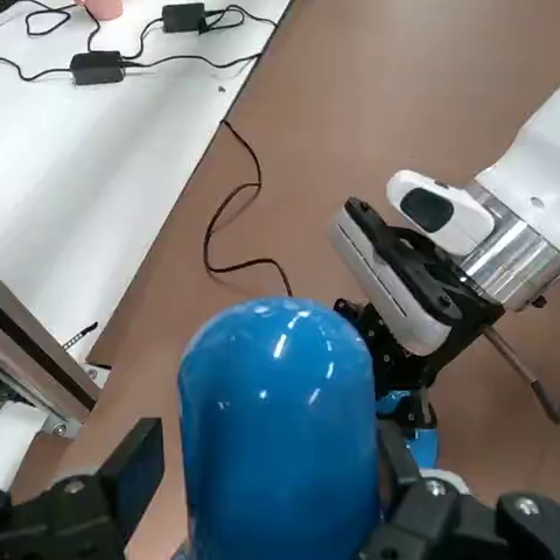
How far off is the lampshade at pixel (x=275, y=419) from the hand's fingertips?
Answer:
4.7cm
